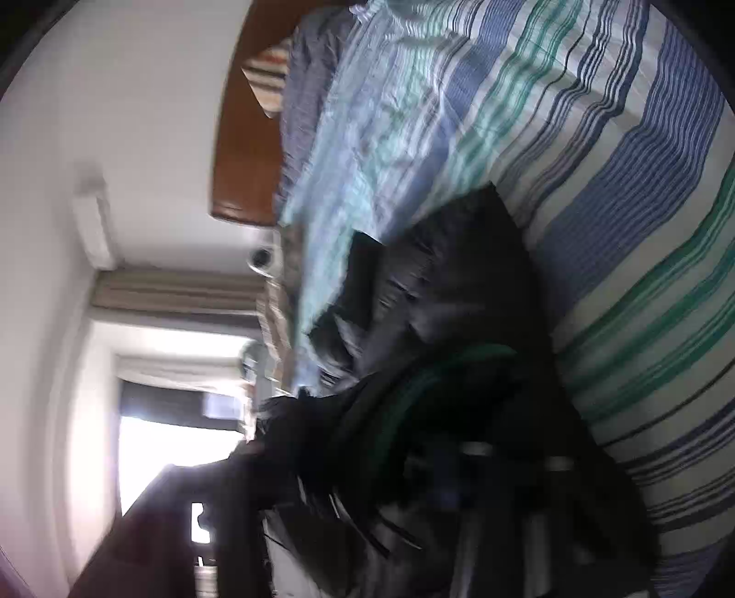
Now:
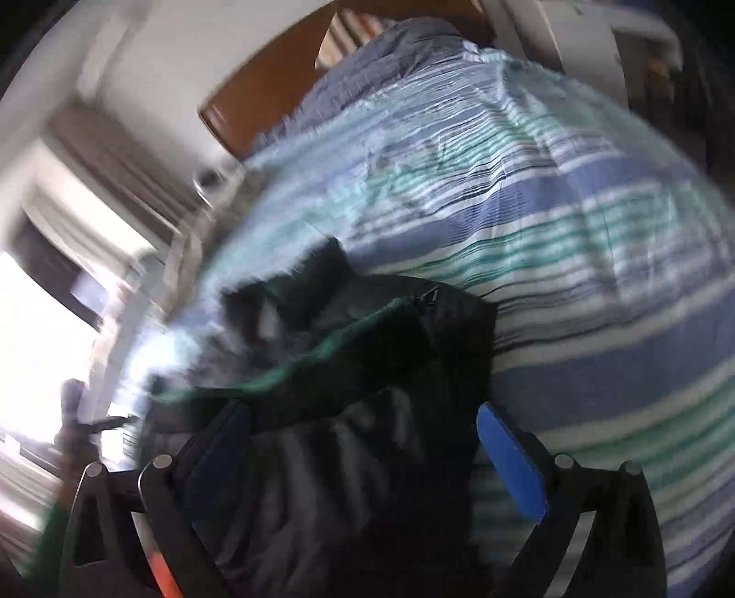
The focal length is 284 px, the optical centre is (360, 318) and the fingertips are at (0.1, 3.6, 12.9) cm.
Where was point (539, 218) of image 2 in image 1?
[485, 88]
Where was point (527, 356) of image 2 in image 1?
[552, 208]
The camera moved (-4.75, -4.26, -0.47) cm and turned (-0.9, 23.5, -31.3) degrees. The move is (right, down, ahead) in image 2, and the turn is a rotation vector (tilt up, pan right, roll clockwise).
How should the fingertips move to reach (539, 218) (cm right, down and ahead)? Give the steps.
Match in image 1: (485, 88)
Lens distortion: too large to triangulate
Depth ≈ 22.0 cm
Right of the camera ≈ 17.1 cm
Down from the camera ≈ -9.5 cm
From the fingertips = (right, down, depth) - fingertips = (17.1, -9.5, 22.0) - (0.1, 3.6, 12.9) = (17.0, -13.1, 9.1) cm
Between the fingers? no
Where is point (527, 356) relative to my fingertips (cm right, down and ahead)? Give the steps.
Match in image 1: (552, 208)
Lens distortion: too large to triangulate
Depth ≈ 18.0 cm
Right of the camera ≈ 12.2 cm
Down from the camera ≈ 2.8 cm
From the fingertips = (right, down, depth) - fingertips = (12.2, 2.8, 18.0) - (0.1, 3.6, 12.9) = (12.1, -0.8, 5.1) cm
Between the fingers? no
